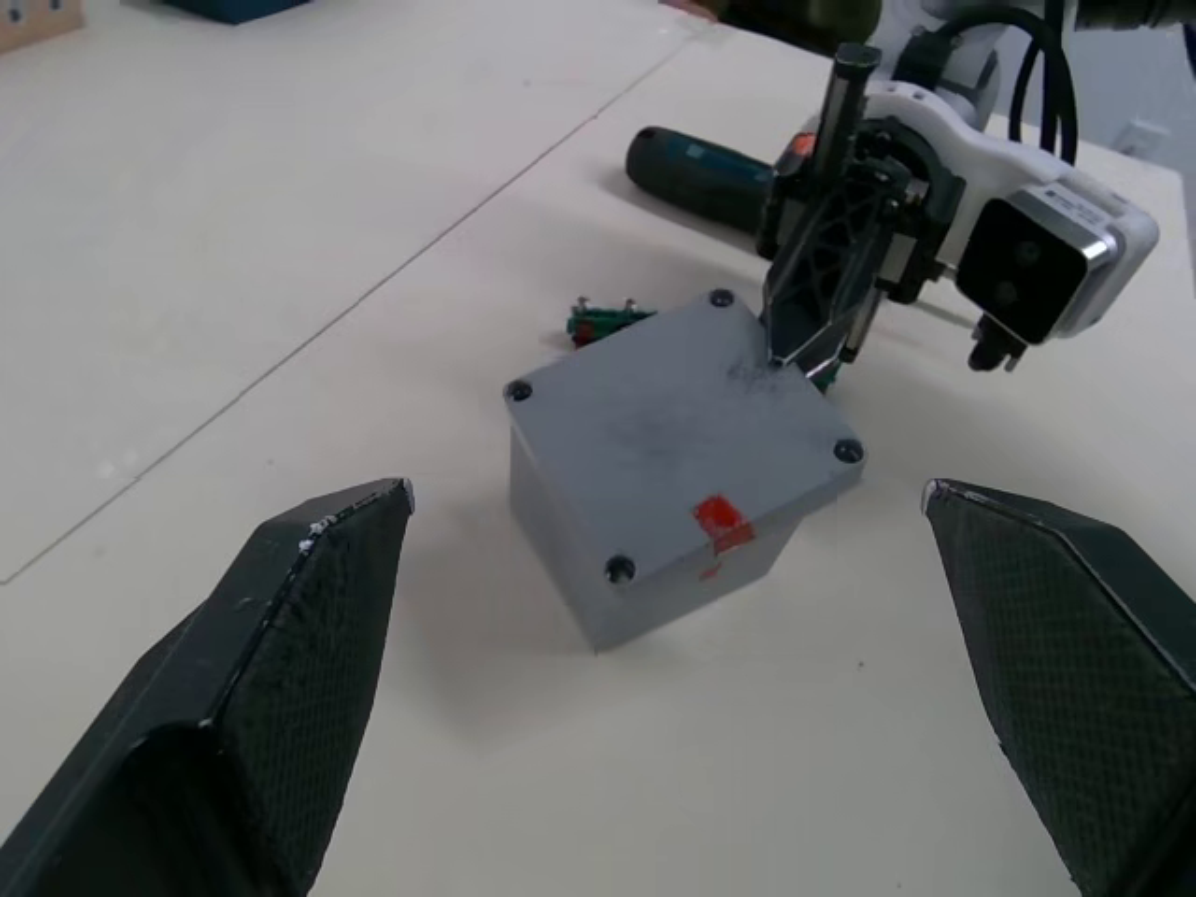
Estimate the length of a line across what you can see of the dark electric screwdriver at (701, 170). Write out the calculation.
Real span ≈ 3.9 cm
Opposite edges: (685, 209), (713, 142)
Span in the image = √((713 - 685)² + (209 - 142)²) = 73 px
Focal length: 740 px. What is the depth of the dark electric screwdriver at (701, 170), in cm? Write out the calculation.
Depth = focal length × real span / span in the image = 740 × 3.9 / 73 = 39.5 cm
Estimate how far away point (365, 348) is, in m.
0.32
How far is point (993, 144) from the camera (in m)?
0.25
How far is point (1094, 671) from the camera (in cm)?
6.7
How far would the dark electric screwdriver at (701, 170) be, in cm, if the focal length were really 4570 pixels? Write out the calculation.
Depth = focal length × real span / span in the image = 4570 × 3.9 / 73 = 244.2 cm
